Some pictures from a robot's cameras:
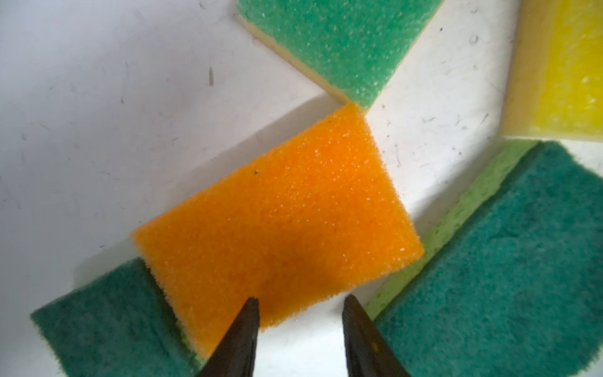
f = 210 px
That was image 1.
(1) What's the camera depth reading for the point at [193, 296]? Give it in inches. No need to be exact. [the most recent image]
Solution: around 4 inches
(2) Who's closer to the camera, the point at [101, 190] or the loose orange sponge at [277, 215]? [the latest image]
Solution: the loose orange sponge at [277, 215]
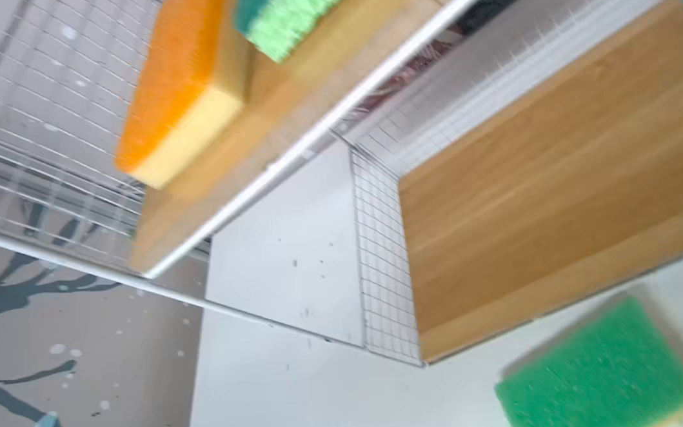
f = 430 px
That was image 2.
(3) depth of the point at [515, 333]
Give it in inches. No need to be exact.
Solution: around 12 inches
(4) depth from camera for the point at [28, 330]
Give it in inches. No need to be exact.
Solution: around 25 inches
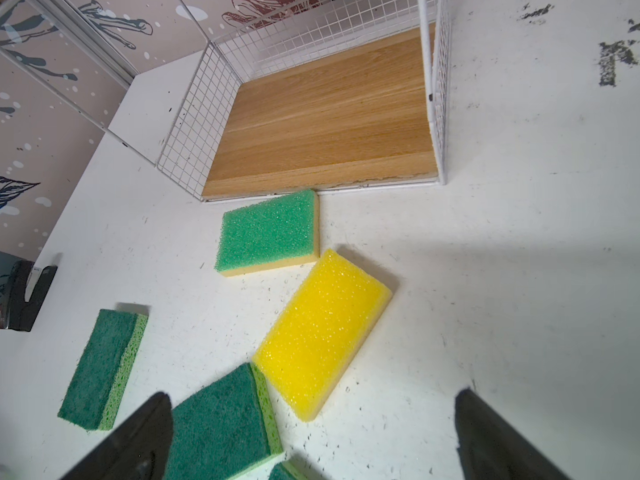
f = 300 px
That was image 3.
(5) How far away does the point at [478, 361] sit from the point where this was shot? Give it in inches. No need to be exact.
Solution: around 8 inches
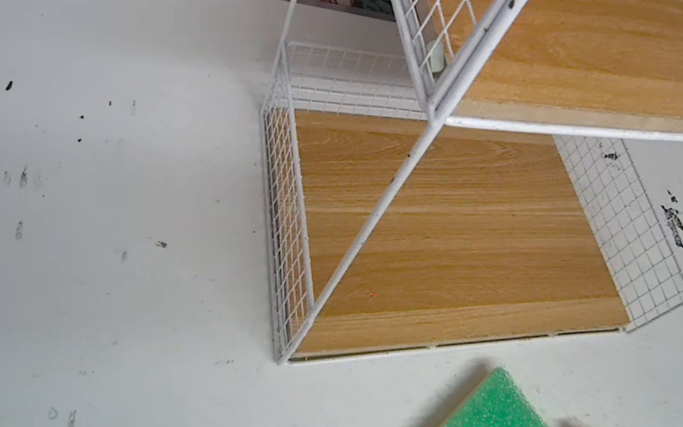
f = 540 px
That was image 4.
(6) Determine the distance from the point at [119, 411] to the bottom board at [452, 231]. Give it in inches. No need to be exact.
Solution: around 10 inches
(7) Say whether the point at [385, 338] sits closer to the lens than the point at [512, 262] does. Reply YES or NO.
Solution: YES
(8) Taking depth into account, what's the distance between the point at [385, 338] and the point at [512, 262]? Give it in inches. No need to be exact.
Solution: around 5 inches
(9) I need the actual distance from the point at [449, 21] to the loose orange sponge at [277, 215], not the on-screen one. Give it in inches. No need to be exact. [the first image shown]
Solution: around 4 inches
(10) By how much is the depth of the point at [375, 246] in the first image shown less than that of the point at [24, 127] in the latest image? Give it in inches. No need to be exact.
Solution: 12 inches
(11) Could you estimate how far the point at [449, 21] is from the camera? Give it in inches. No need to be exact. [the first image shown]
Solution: around 4 inches
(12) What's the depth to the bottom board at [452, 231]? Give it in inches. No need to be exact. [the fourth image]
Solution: around 17 inches
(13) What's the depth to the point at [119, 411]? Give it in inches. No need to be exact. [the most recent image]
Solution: around 13 inches
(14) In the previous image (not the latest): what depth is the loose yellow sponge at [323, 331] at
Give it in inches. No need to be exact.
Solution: around 10 inches
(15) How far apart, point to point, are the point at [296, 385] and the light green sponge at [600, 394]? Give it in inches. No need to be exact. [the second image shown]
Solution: around 13 inches
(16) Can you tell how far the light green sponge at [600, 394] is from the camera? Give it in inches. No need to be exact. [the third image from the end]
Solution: around 9 inches
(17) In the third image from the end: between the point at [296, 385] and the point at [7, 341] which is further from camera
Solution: the point at [7, 341]
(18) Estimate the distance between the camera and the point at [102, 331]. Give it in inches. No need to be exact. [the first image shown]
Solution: around 4 inches
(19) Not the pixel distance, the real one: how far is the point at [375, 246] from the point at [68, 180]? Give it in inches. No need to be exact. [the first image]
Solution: around 7 inches
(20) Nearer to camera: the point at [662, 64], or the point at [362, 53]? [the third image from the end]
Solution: the point at [362, 53]
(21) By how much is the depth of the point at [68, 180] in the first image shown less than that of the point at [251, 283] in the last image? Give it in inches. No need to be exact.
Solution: 10 inches
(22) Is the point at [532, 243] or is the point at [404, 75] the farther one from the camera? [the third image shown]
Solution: the point at [404, 75]
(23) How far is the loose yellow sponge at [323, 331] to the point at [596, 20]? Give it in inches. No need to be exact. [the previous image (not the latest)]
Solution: around 14 inches
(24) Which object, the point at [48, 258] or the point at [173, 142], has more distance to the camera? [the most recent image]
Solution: the point at [173, 142]
